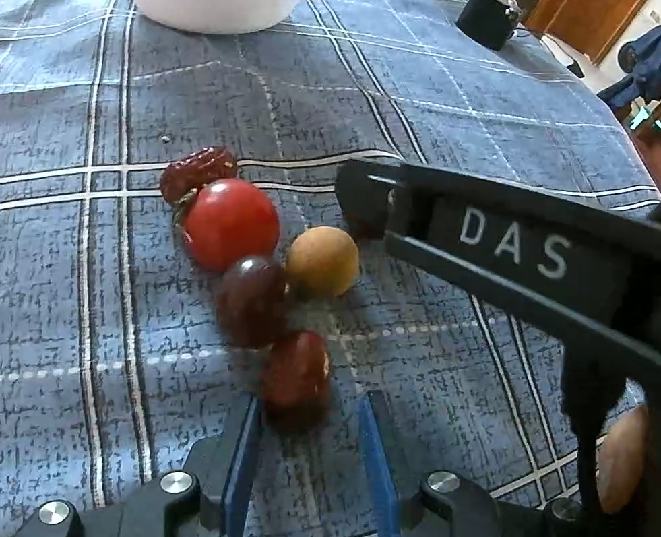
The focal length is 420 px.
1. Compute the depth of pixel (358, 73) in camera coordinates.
It's about 24.8 cm away.
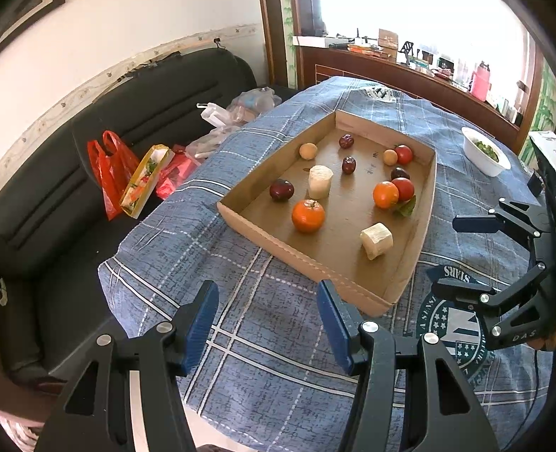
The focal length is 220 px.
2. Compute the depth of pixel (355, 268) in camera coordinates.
It's about 21.3 cm away.
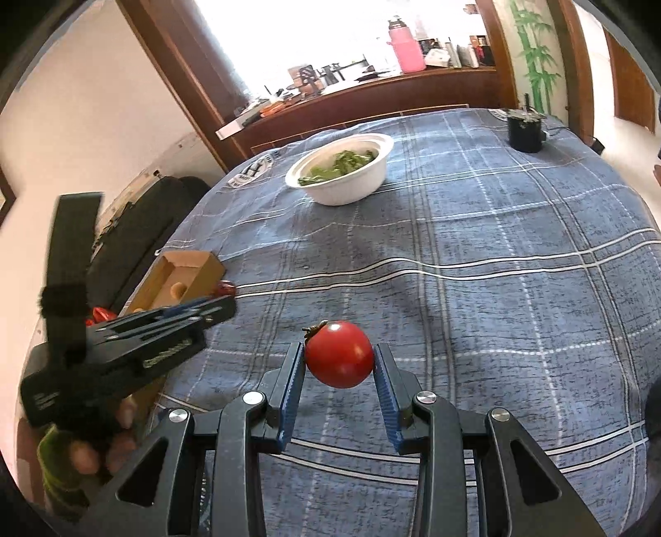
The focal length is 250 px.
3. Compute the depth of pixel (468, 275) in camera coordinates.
It's about 19.0 cm away.
